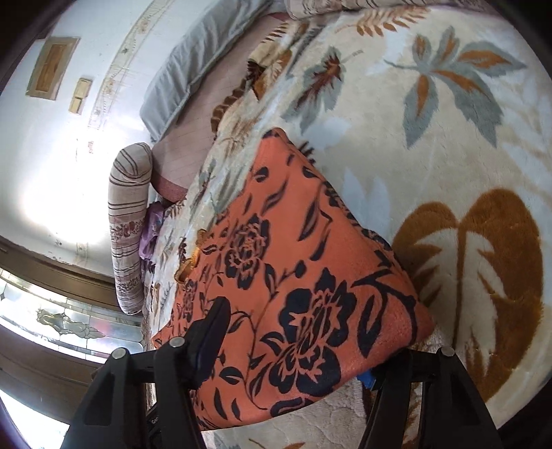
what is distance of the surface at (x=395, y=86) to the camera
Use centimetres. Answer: 12.8 centimetres
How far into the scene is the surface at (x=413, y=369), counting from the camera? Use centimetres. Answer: 6.1 centimetres
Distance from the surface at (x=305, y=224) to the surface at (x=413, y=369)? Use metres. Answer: 0.105 metres
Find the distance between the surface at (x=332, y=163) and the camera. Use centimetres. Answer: 17.4 centimetres
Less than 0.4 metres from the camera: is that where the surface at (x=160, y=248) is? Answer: No
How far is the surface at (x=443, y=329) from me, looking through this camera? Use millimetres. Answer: 75 millimetres
